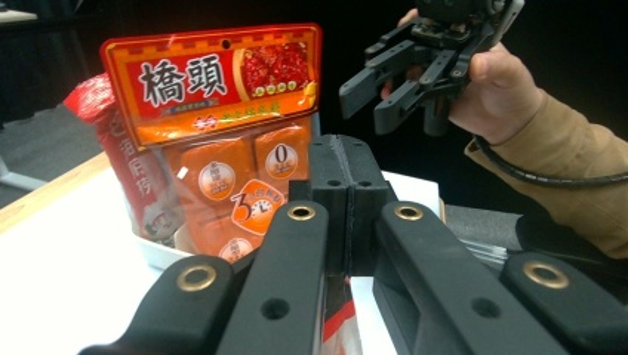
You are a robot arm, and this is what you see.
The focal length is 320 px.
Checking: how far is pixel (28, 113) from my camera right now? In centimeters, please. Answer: approx. 201.2 cm
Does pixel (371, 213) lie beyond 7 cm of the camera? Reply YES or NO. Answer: YES
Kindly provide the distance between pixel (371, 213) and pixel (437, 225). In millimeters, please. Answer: approx. 19 mm
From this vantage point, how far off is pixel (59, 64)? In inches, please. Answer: approx. 83.3 in
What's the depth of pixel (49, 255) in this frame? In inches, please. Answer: approx. 14.0 in
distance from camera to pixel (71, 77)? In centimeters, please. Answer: approx. 221.2 cm
